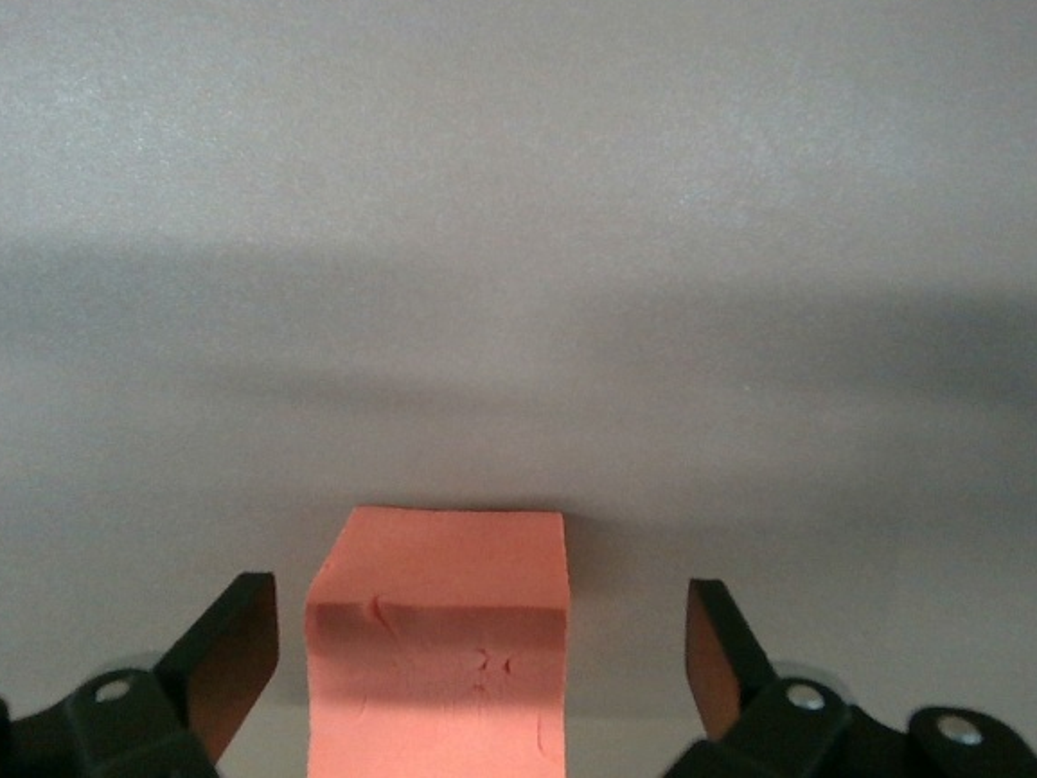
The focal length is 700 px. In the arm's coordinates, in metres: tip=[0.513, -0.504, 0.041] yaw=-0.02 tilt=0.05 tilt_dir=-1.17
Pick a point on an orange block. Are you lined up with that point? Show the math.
Orange block: at (435, 608)
Going straight down, the gripper lands at: (483, 617)
Offset right in the picture ≈ -0.009 m
Offset up in the picture ≈ 0.009 m
Picture right, in the arm's axes = (cos(yaw), sin(yaw)) = (cos(-0.02), sin(-0.02)) = (1.000, -0.020)
Picture up, in the arm's axes = (-sin(yaw), cos(yaw)) = (0.020, 1.000)
Move = offset right × picture right + offset up × picture up = -0.009 × (1.000, -0.020) + 0.009 × (0.020, 1.000) = (-0.009, 0.009) m
Target = tip + move = (0.513, -0.504) + (-0.009, 0.009) = (0.504, -0.495) m
Distance to move = √((-0.009)² + 0.009²) = 0.013 m
Lined up (within 0.02 m)? 0.013 < 0.02, so yes
